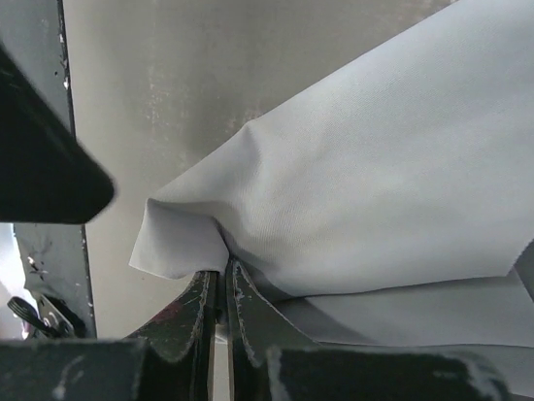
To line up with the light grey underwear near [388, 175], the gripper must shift right.
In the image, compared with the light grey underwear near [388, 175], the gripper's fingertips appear lower.
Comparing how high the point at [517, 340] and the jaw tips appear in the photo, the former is lower.
